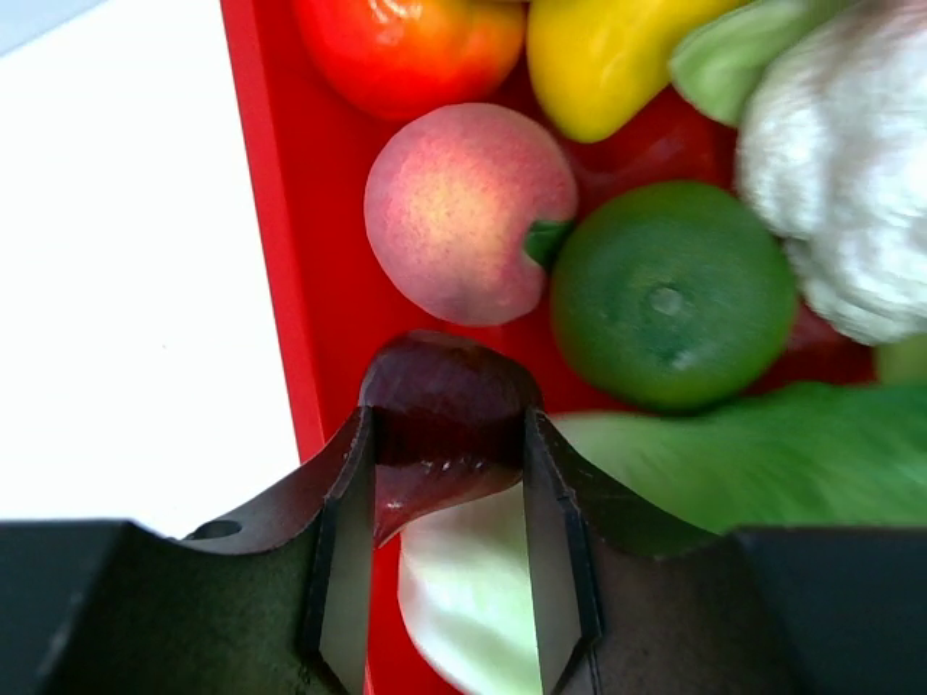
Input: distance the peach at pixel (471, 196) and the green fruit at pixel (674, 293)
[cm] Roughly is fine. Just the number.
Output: 7
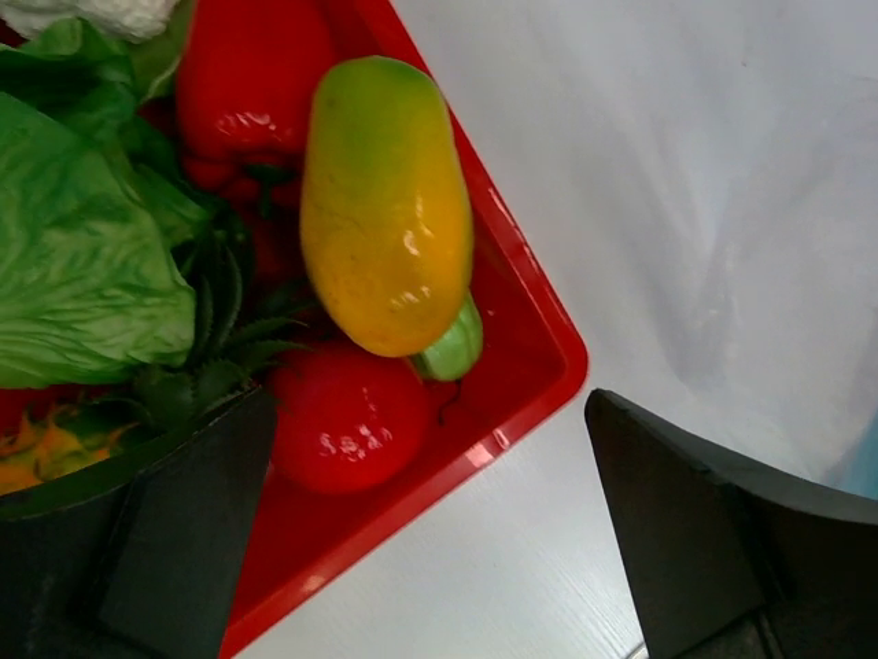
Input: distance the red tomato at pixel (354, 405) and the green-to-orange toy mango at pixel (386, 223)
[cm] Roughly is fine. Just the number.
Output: 8
